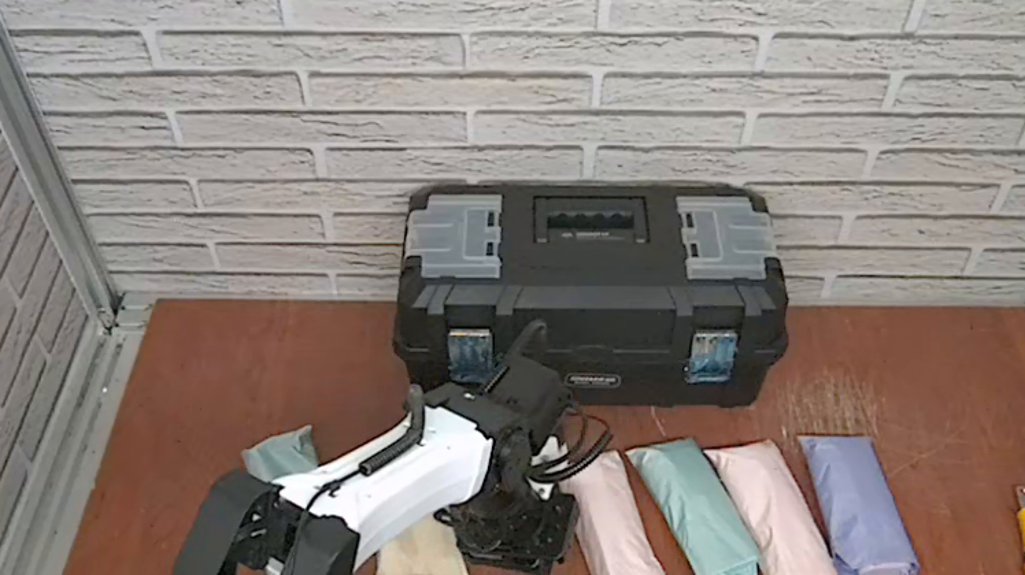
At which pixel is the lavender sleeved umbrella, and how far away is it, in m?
(865, 525), 0.999 m
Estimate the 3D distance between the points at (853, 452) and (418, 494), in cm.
59.9
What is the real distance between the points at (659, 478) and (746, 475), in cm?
9.1
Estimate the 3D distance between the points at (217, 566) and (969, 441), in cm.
86.9
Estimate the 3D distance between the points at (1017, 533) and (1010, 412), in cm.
16.8
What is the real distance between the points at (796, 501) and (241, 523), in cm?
63.9
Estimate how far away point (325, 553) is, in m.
0.53
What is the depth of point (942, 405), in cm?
113.4
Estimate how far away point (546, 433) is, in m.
0.84
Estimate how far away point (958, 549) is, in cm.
102.0
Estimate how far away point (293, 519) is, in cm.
57.2
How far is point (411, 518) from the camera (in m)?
0.65
